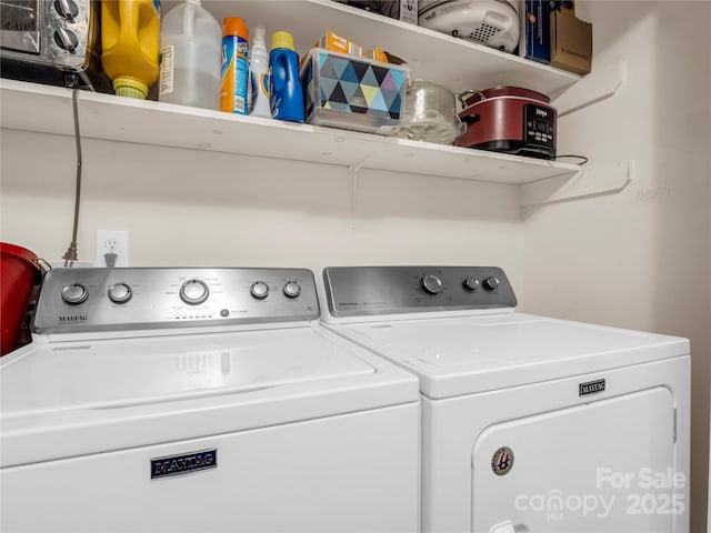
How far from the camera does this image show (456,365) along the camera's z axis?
2.16 feet

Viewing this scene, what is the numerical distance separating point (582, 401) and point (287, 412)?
0.56 meters

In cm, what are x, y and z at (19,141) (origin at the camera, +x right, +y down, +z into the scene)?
(-93, -35, 106)

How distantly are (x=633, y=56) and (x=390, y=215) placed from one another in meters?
0.99

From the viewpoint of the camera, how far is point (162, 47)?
94 centimetres

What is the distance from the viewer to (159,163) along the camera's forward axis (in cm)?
120

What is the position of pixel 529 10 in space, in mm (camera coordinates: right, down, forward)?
(624, -919, 1372)

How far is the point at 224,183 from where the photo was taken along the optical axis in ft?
4.20

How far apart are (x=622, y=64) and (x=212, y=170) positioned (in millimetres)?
1458

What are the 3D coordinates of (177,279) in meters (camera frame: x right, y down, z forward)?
(-0.43, 0.03, 0.92)

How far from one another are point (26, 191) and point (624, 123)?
190 centimetres

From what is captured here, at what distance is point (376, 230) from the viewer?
4.88ft

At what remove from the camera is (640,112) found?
50.5 inches

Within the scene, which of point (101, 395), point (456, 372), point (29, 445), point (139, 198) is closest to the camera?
point (29, 445)

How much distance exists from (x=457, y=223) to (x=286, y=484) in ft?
4.34

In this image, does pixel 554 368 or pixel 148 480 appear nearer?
pixel 148 480

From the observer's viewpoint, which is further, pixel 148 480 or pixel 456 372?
pixel 456 372

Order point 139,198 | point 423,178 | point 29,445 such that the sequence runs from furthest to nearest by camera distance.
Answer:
point 423,178
point 139,198
point 29,445

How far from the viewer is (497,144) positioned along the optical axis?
130 cm

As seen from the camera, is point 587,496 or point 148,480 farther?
point 587,496

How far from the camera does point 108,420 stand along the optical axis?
0.45m

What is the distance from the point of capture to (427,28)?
4.15ft

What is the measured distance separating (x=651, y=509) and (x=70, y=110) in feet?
5.31
